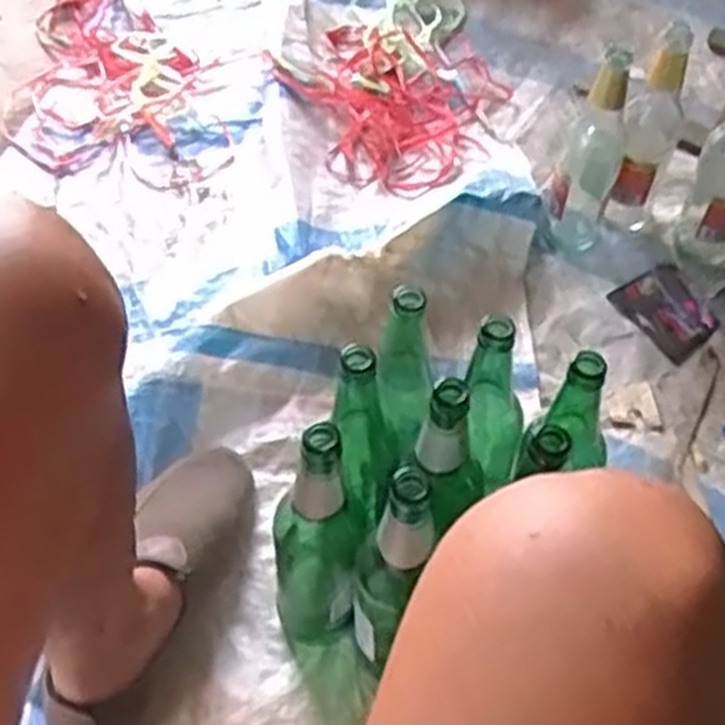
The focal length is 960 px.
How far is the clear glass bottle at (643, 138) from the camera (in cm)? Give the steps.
Edge pixels: (677, 21), (626, 229)
Real size ≈ 24.8 cm
Size in pixels = √((677 - 626)² + (229 - 21)²) = 214 px
Depth = focal length · real size / size in pixels = 960 · 24.8 / 214 = 111.3 cm
